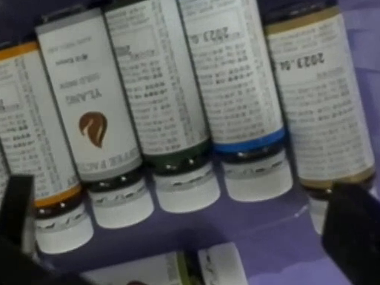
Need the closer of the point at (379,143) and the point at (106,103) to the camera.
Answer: the point at (106,103)
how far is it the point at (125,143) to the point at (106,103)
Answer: 1.5cm
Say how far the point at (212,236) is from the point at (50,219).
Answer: 6.4cm
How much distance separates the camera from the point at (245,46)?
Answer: 17.5cm
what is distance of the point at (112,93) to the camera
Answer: 17.7cm
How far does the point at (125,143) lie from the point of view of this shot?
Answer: 18.3cm
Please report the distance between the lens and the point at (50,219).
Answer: 18.7cm
